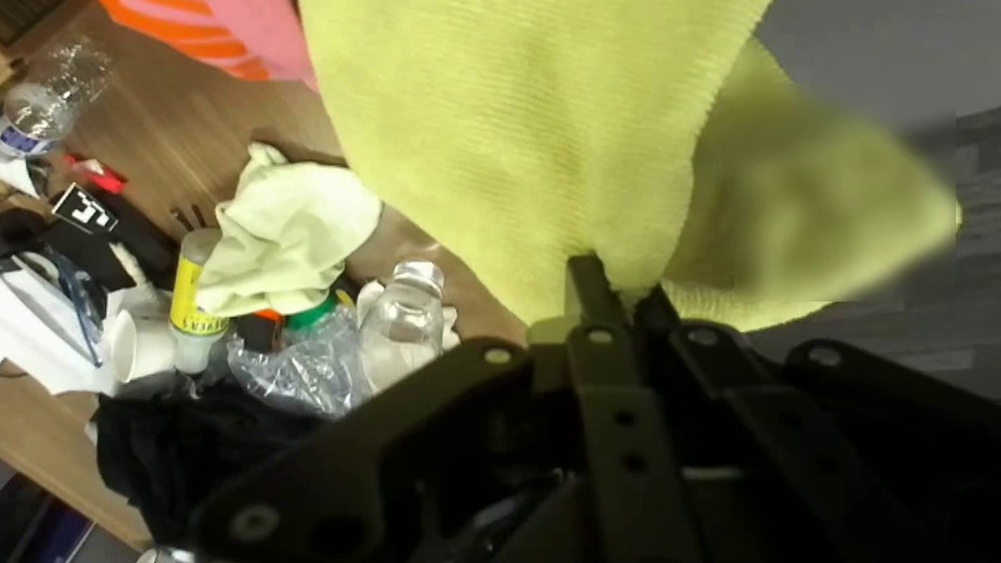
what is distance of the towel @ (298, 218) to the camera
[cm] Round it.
The distance between the lens and the towel @ (298, 218) is 80 cm.
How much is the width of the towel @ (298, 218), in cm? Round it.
The physical width of the towel @ (298, 218) comes out to 14 cm.
